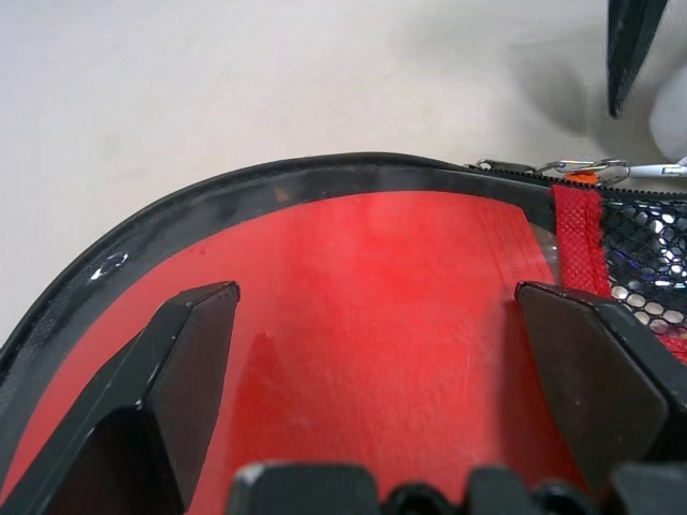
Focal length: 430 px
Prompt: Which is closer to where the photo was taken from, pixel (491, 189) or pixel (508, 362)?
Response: pixel (508, 362)

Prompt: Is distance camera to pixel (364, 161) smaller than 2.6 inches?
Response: no

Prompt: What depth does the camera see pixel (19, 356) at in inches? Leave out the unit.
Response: 4.3

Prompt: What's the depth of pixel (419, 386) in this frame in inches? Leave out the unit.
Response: 3.8

